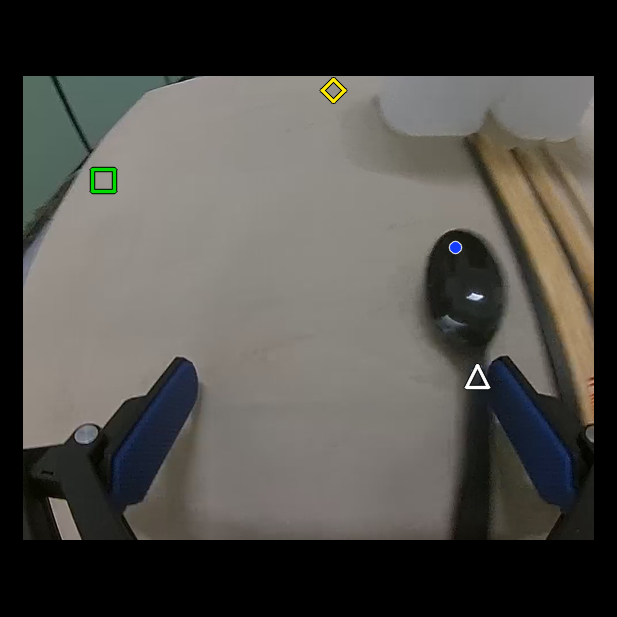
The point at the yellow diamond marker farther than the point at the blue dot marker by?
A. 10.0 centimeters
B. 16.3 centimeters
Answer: A.
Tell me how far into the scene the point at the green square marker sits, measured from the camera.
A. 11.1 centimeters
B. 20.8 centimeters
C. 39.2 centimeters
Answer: B.
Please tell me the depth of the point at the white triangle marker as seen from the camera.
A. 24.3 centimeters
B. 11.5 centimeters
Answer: B.
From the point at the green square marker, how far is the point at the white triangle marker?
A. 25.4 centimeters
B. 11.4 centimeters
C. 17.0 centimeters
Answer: A.
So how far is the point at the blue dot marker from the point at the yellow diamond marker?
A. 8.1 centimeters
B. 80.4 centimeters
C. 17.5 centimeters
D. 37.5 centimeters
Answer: C.
